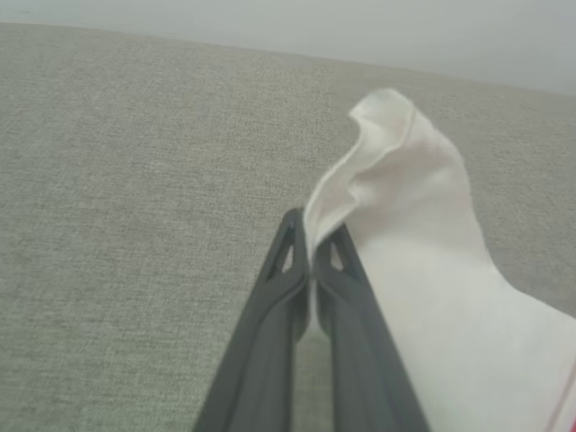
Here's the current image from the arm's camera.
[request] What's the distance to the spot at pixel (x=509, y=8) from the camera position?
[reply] 46.9 cm.
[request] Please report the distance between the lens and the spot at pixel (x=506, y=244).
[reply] 20.6 cm.
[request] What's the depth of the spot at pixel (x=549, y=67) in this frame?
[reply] 52.0 cm.
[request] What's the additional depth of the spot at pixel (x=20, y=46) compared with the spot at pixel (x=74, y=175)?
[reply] 11.3 cm.
